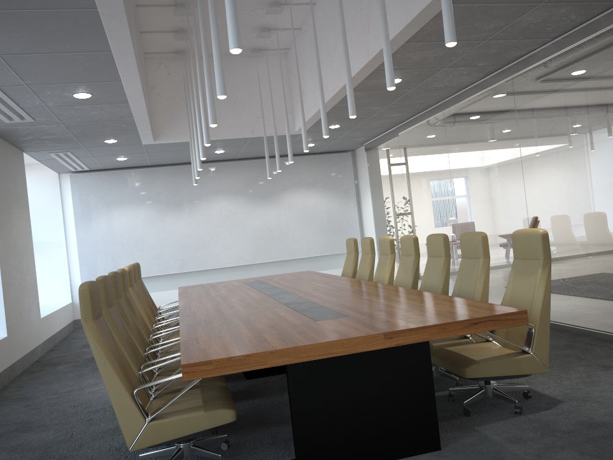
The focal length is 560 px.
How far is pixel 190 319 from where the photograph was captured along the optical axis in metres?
5.25

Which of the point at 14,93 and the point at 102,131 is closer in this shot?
the point at 14,93

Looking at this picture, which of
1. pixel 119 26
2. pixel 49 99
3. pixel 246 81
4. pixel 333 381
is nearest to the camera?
pixel 333 381

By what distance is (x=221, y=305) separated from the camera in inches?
241

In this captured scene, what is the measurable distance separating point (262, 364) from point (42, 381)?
5.39m

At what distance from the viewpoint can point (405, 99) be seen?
29.2 ft

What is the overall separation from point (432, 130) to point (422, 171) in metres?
0.88

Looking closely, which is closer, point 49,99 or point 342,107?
point 49,99

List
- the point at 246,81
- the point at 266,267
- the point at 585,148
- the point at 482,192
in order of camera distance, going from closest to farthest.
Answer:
the point at 585,148 < the point at 482,192 < the point at 246,81 < the point at 266,267

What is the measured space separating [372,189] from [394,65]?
20.9 feet

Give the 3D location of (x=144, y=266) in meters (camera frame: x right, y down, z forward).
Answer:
(-3.69, 0.84, 12.93)

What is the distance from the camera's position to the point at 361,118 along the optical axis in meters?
10.2

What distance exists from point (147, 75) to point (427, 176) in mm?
5366

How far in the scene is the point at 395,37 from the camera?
231 inches

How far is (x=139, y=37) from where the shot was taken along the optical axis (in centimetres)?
813

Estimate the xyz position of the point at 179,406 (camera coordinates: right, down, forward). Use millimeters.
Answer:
(-904, 1261, 4045)

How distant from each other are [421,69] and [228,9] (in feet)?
15.2

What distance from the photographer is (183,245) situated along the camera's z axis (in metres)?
13.1

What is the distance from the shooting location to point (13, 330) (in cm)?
820

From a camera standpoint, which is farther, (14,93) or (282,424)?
(14,93)

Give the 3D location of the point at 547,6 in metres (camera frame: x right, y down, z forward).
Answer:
(2.34, -2.17, 5.45)

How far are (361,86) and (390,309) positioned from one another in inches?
165

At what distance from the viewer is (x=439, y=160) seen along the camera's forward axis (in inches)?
385
